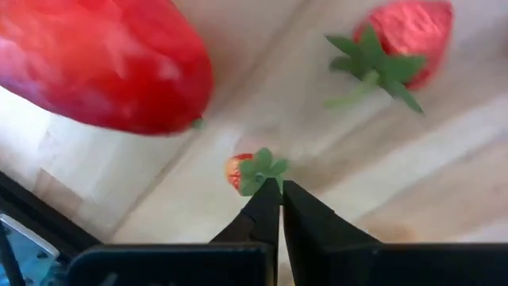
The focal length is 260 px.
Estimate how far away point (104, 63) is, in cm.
8.3
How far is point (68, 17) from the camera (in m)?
0.080
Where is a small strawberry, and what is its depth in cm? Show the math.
Pixel: (251, 168)
Edge pixels: (226, 176), (288, 167)
Size in pixels = sqrt((288 - 226)^2 + (176 - 167)^2) = 63 px
True size: about 3.5 cm
Distance = focal length * true size / size in pixels = 260 * 3.5 / 63 = 14.4 cm
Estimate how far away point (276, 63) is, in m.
0.118
